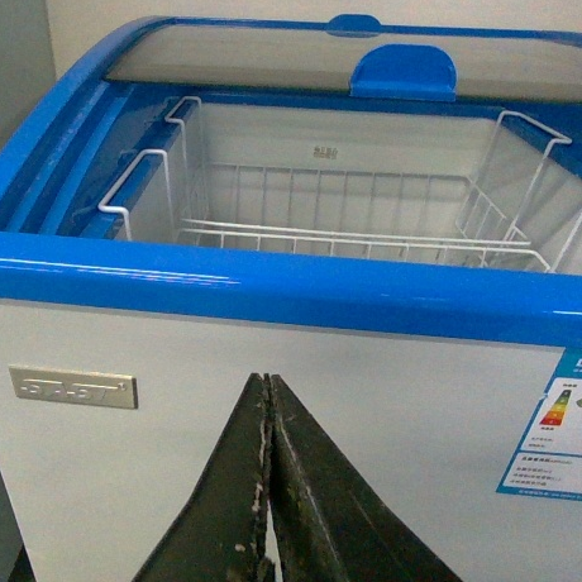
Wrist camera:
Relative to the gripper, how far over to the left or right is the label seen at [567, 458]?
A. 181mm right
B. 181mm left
A.
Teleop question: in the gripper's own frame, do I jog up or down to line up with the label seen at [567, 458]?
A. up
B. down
B.
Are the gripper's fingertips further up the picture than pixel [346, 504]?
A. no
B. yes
B.
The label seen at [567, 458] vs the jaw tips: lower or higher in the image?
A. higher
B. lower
B.
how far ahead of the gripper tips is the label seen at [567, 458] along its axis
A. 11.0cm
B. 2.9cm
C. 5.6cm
A.
